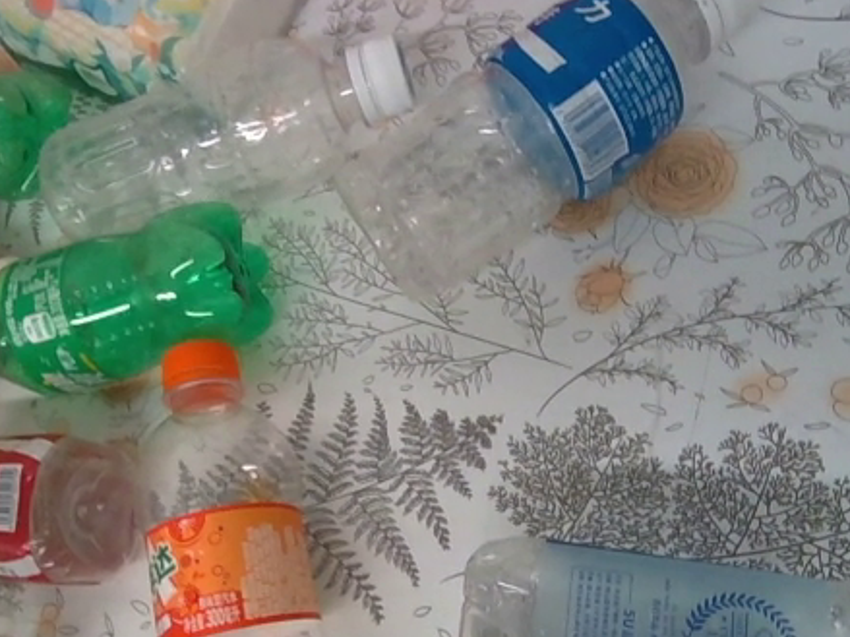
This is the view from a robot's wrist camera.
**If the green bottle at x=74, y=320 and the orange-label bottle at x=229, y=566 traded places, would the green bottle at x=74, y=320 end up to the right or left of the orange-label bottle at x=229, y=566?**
right

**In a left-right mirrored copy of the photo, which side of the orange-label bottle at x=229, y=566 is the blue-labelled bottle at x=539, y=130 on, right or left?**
left

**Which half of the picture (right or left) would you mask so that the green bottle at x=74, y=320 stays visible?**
right

